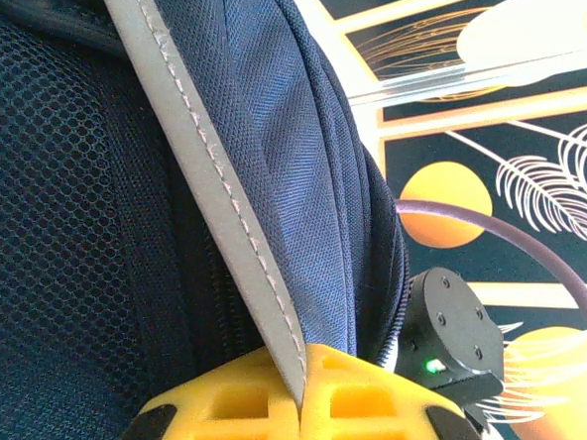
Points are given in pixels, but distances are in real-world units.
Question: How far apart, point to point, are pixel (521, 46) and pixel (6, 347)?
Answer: 850 millimeters

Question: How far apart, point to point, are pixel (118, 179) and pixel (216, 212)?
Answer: 35 millimeters

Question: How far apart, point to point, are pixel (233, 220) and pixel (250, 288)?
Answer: 12 millimeters

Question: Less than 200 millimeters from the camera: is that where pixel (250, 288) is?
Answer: Yes

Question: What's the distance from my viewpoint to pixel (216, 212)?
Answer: 68 millimeters

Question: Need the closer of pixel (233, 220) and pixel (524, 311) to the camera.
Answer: Pixel (233, 220)

